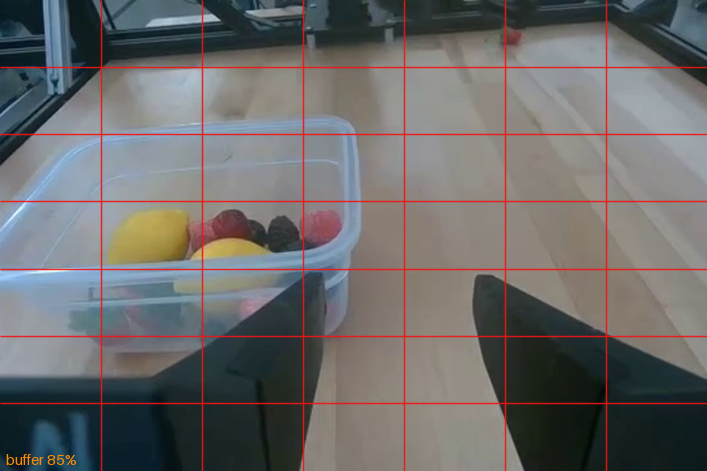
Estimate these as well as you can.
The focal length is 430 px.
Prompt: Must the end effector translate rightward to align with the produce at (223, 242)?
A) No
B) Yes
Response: A) No

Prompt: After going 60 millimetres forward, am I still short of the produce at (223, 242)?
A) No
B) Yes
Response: B) Yes

